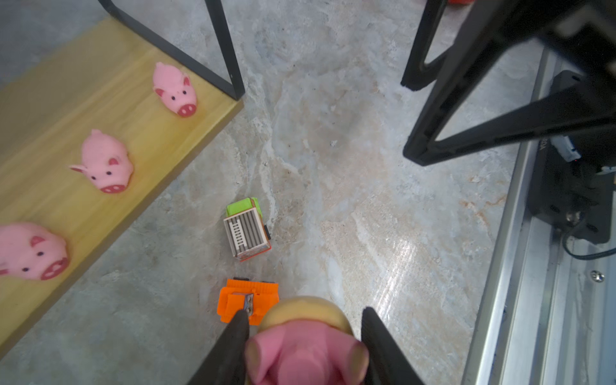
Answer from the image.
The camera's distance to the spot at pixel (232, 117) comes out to 23.3 cm.
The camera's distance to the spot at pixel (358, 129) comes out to 23.9 cm.
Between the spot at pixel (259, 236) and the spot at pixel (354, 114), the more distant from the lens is the spot at pixel (354, 114).
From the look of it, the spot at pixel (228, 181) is 21.3 cm from the camera.
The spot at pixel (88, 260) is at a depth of 17.9 cm.
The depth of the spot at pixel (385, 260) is 19.7 cm.
